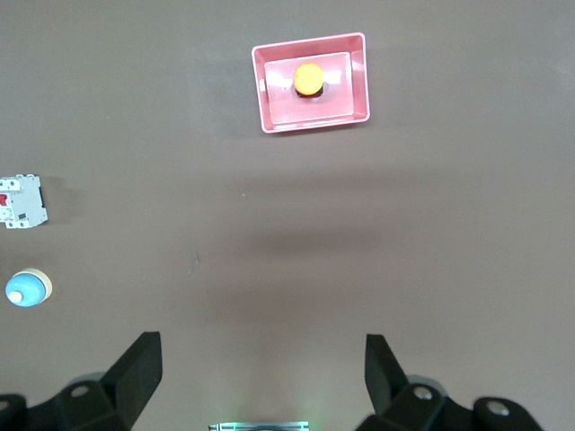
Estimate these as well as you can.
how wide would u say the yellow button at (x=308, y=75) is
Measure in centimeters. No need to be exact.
4 centimeters
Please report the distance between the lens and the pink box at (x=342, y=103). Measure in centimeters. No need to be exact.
52 centimeters
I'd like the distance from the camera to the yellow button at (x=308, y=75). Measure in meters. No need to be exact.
0.44 meters
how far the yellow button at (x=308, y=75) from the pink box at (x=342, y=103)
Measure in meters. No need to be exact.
0.10 meters
